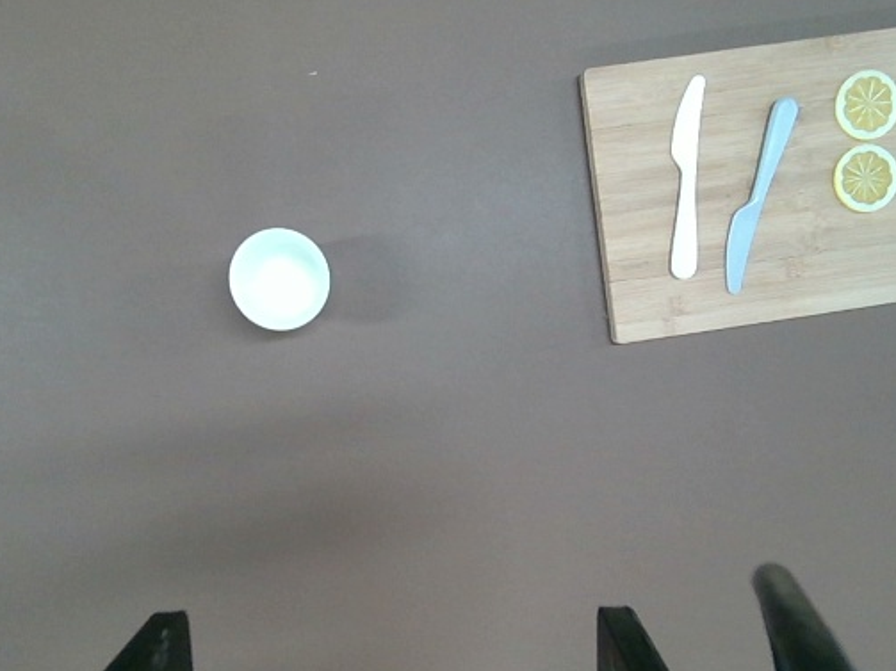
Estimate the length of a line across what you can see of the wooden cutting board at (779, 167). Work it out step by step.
Physical size ≈ 23.4 cm
Opposite edges: (763, 47), (799, 315)
Apparent size = √((799 − 763)² + (315 − 47)²) = 270 px
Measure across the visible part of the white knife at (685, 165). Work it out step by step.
Physical size ≈ 16.8 cm
Opposite edges: (681, 278), (689, 81)
Apparent size = √((689 − 681)² + (278 − 81)²) = 197 px
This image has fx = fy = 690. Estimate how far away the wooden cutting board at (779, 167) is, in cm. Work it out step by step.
Depth = focal length × physical size ÷ apparent size = 690 × 23.4 ÷ 270 = 59.8 cm
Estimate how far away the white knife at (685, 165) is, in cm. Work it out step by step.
Depth = focal length × physical size ÷ apparent size = 690 × 16.8 ÷ 197 = 58.8 cm
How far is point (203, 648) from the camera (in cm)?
62.8
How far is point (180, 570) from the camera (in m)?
0.621
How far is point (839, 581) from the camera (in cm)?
64.9
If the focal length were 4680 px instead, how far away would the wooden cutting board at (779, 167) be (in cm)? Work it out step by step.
Depth = focal length × physical size ÷ apparent size = 4680 × 23.4 ÷ 270 = 405.6 cm
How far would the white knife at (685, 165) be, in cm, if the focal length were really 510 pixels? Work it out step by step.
Depth = focal length × physical size ÷ apparent size = 510 × 16.8 ÷ 197 = 43.5 cm
